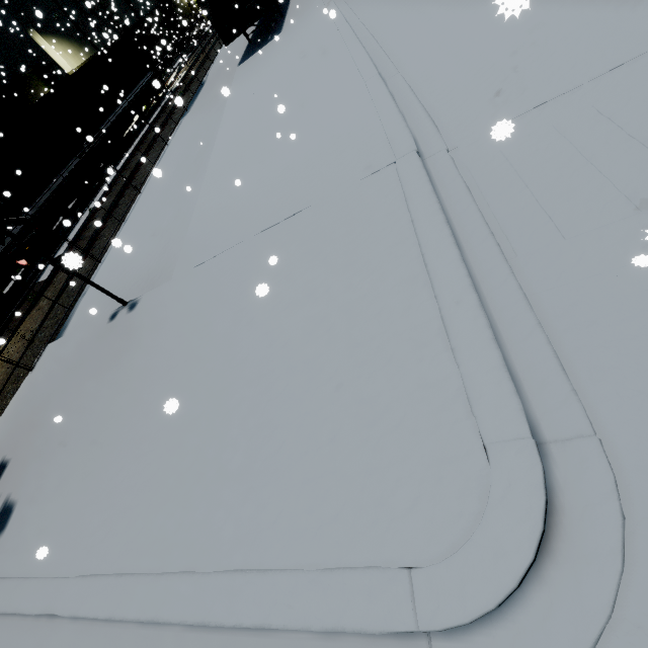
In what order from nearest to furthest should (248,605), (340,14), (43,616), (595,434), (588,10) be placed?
(595,434) < (248,605) < (43,616) < (588,10) < (340,14)

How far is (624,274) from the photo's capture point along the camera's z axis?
2.83 meters

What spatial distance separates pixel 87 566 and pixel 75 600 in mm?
313

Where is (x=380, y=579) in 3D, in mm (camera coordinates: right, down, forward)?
(402, 1831, 2320)

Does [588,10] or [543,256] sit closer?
[543,256]

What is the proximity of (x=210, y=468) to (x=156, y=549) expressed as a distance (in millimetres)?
937

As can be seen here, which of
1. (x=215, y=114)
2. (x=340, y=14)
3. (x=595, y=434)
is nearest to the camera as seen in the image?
(x=595, y=434)

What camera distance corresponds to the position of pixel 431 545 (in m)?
2.29

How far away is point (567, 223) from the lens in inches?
132

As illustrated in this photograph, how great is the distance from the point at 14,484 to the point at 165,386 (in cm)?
364

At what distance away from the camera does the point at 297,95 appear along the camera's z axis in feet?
30.1

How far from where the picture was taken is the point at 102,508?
421 cm

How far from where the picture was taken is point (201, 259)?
21.8ft

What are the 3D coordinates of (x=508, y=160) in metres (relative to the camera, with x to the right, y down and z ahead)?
(2.39, -2.12, 4.20)

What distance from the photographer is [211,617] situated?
2762mm

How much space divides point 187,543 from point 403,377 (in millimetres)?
2762

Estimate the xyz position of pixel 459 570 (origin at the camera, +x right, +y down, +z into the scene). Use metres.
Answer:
(0.89, 1.62, 2.12)

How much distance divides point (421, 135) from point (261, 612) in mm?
6433

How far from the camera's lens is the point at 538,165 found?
12.9ft

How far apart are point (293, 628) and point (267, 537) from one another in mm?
663

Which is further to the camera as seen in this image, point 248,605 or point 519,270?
point 519,270

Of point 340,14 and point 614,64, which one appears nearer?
point 614,64

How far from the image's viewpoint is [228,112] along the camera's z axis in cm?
1227
